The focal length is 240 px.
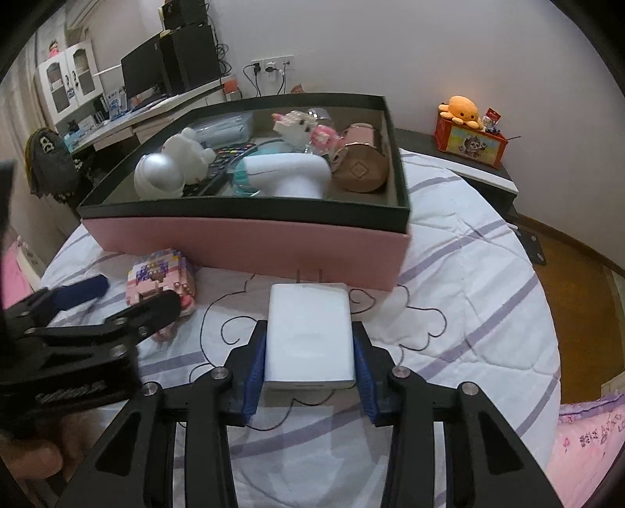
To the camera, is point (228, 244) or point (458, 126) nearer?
point (228, 244)

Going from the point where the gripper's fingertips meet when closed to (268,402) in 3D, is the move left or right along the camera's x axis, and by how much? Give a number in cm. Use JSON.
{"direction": "left", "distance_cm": 2.0}

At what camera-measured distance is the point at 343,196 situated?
0.190 meters

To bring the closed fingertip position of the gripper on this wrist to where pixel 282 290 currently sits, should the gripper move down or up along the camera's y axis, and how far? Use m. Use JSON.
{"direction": "up", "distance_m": 0.025}

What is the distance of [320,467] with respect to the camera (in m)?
0.081

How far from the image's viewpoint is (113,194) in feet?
0.616

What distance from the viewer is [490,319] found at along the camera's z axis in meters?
0.114

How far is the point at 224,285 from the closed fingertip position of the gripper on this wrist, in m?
0.064

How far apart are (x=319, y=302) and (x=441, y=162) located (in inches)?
38.67

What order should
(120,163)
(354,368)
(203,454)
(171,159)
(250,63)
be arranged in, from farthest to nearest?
(250,63), (120,163), (171,159), (354,368), (203,454)

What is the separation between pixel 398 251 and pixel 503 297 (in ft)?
0.299

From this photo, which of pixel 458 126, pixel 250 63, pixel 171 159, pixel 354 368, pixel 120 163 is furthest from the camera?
pixel 250 63

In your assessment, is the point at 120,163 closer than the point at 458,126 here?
Yes

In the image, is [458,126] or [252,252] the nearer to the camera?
[252,252]

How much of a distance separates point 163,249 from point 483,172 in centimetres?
112.5

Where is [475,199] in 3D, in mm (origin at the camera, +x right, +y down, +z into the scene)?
(158, -64, 180)

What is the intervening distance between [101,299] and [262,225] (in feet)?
0.540

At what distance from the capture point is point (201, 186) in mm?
189

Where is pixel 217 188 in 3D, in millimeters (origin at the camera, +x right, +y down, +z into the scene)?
(-84, -74, 205)

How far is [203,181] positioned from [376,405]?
0.205 metres

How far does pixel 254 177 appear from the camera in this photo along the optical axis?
0.130 metres

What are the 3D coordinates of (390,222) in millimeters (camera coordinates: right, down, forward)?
(36, -20, 100)

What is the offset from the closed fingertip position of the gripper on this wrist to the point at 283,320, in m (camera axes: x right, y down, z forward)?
(-0.012, -0.012, -0.021)

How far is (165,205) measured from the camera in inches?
4.74

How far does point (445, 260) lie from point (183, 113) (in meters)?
1.156

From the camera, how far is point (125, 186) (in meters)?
0.204

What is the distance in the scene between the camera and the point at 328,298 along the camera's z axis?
0.114 meters
